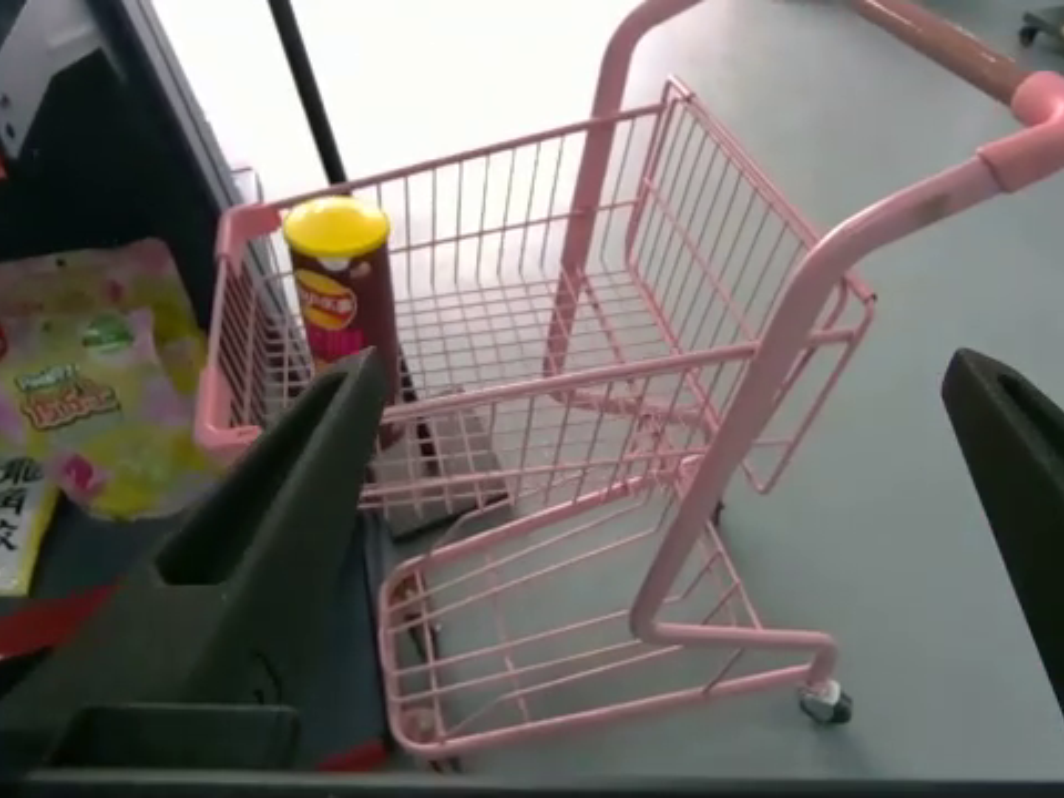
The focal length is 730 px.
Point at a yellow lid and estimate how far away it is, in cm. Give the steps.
Pixel: (333, 224)
Opposite edges: (282, 226), (389, 226)
Apparent span = 389 - 282 = 107 px
True span: about 7.0 cm
Distance = focal length * true span / apparent span = 730 * 7.0 / 107 = 47.8 cm
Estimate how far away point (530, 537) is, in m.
1.23
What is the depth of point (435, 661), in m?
1.04
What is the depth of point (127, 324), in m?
0.60
